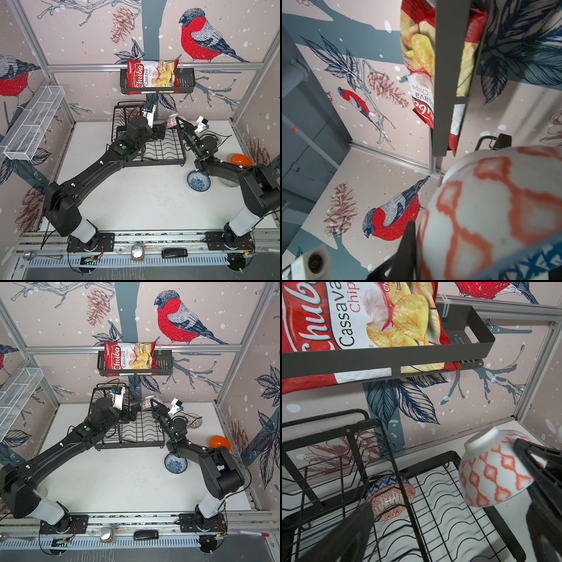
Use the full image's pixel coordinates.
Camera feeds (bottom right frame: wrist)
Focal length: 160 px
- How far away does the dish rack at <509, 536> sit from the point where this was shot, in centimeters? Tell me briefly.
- Roughly 32.0 cm.
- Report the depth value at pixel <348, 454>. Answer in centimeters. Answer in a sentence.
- I'd estimate 54.4 cm.
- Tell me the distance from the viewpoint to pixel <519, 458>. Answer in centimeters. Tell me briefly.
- About 14.7 cm.
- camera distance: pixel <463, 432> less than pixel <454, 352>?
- no
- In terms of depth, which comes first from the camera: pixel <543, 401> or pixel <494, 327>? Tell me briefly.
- Pixel <494, 327>, by the look of it.
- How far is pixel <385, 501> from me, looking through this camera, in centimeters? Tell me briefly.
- Approximately 41.0 cm.
